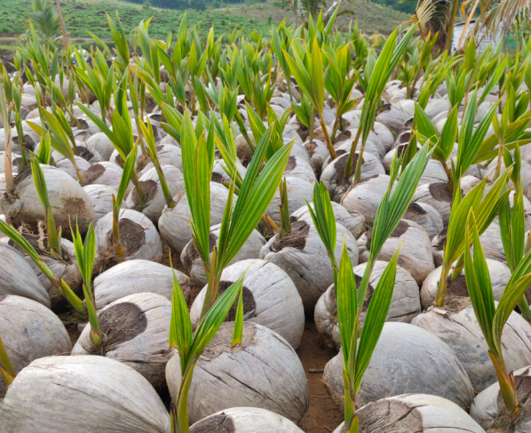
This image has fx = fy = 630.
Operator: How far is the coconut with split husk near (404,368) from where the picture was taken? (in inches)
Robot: about 37.6 inches
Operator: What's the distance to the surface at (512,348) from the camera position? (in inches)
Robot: about 39.6 inches
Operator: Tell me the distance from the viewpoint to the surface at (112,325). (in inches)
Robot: about 41.6 inches
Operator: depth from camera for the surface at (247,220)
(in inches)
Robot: about 34.7 inches
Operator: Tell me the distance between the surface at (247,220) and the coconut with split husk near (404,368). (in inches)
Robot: about 13.1 inches
